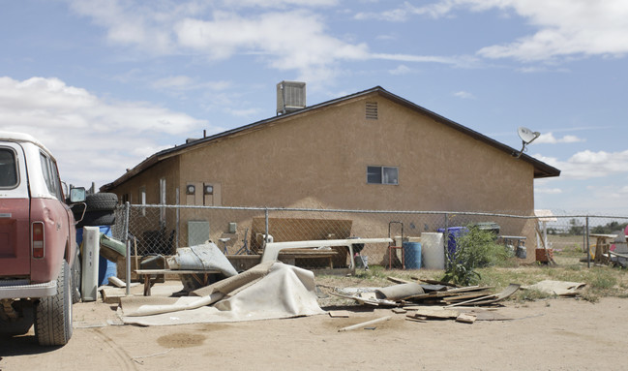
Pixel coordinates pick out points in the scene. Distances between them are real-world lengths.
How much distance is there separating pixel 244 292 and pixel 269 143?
297 inches

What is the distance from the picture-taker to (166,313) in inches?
308

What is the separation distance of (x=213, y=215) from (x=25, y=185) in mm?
9130

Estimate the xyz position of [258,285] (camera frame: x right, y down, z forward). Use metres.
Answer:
(-0.79, 1.42, 8.32)

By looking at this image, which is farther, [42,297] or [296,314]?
[296,314]

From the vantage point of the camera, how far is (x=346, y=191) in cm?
1620

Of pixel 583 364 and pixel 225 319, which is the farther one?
pixel 225 319

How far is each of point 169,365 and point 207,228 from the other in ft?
29.5

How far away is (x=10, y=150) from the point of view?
5.55 metres

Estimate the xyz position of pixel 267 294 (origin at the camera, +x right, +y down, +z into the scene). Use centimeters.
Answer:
(-65, 154, 823)

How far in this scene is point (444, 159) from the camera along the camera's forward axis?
17562 millimetres

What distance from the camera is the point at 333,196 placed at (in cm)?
1599

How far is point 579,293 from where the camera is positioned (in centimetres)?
1018

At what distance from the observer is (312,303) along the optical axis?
27.5 ft

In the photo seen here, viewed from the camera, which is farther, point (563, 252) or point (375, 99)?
point (563, 252)

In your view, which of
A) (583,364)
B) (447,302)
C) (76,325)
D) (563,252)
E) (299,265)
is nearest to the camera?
(583,364)

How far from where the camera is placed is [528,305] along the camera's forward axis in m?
9.09

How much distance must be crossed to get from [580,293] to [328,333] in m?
5.50

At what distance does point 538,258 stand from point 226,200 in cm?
999

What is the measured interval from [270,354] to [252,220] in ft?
29.6

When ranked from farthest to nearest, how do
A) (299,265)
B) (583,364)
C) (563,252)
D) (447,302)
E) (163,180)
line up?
(563,252), (163,180), (299,265), (447,302), (583,364)

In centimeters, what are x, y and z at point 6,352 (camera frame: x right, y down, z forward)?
(-305, 165, 578)

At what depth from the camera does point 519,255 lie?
17.9 meters
